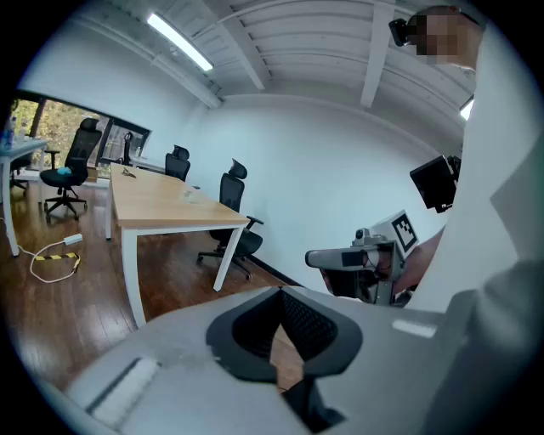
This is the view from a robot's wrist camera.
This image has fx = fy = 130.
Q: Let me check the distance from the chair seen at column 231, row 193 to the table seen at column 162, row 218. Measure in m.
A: 1.00
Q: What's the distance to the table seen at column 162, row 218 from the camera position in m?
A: 0.40
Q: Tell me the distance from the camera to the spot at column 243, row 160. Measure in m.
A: 1.91
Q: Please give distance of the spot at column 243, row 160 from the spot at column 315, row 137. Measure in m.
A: 1.14
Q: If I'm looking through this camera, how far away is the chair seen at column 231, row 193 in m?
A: 1.35
